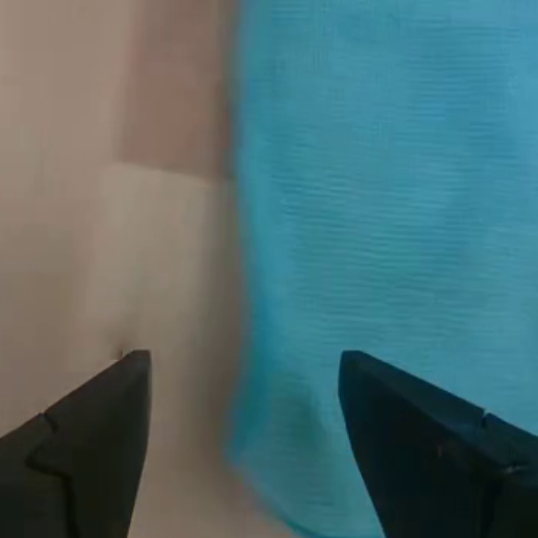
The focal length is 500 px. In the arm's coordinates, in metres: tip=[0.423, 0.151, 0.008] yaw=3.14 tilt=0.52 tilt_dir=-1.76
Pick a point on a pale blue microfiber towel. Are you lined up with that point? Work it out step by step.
Pale blue microfiber towel: pixel (464, 129)
Where the gripper would land: (232, 366)
Offset right in the picture ≈ 0.066 m
Offset up in the picture ≈ 0.066 m
Picture right, in the arm's axes = (cos(yaw), sin(yaw)) = (cos(3.14), sin(3.14)) = (-1.000, 0.002)
Picture up, in the arm's axes = (-sin(yaw), cos(yaw)) = (-0.002, -1.000)
Move = offset right · picture right + offset up · picture up = 0.066 · (-1.000, 0.002) + 0.066 · (-0.002, -1.000) = (-0.066, -0.066) m
Target = tip + move = (0.423, 0.151) + (-0.066, -0.066) = (0.357, 0.085) m
Length of the move = √((-0.066)² + (-0.066)²) = 0.093 m
Lined up (within 0.02 m)? 0.093 ≥ 0.02, so no
